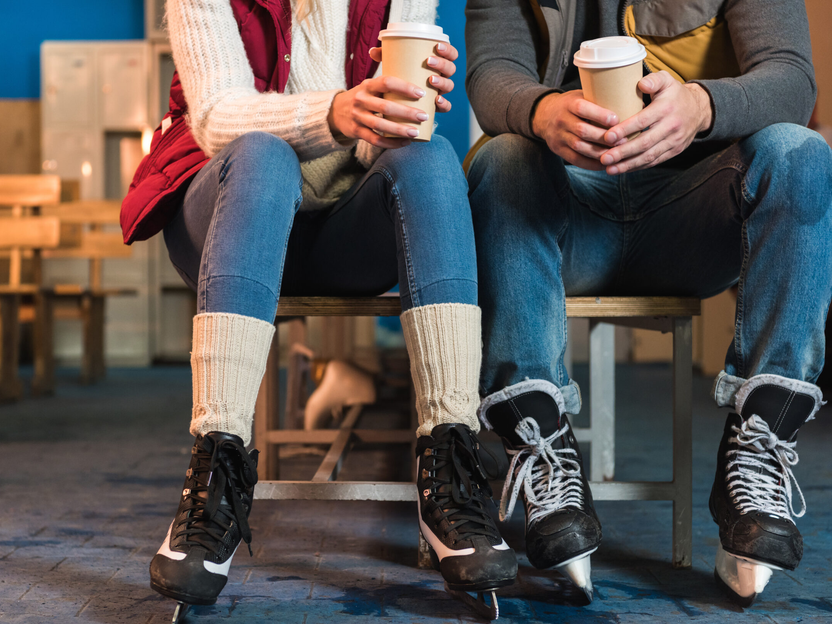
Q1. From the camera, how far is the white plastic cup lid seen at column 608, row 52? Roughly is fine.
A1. 1.6 meters

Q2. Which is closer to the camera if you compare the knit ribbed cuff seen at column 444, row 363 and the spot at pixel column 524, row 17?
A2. The knit ribbed cuff seen at column 444, row 363

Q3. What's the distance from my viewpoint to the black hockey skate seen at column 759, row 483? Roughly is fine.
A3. 1.7 meters

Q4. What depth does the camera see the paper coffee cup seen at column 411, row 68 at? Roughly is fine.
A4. 1.6 meters

